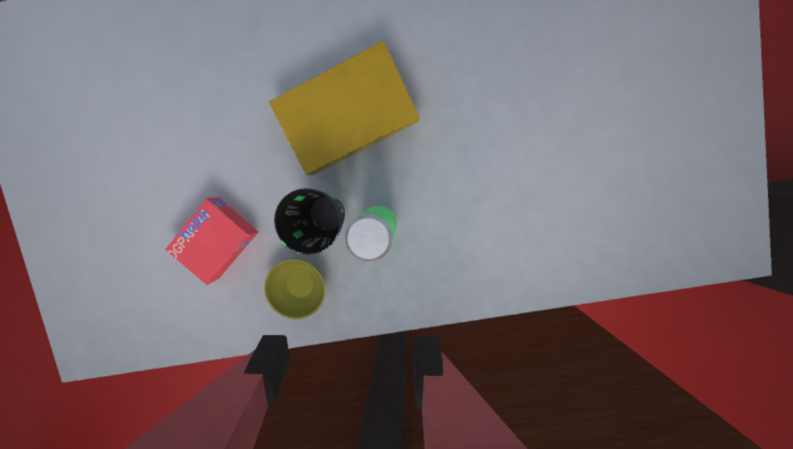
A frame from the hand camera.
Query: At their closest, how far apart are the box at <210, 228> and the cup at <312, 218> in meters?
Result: 0.08 metres
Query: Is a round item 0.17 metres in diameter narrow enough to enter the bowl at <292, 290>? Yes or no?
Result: No
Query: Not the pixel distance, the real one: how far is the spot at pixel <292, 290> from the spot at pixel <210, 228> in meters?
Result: 0.14 metres
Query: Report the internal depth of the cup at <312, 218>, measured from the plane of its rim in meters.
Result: 0.10 metres
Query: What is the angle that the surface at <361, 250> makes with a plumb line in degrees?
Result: 89 deg
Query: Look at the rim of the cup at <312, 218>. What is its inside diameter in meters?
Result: 0.08 metres
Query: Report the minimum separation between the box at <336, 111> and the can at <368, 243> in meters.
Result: 0.08 metres
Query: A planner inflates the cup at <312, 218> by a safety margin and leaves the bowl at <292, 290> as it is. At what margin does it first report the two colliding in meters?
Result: 0.04 metres
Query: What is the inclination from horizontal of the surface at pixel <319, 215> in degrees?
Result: 0 deg
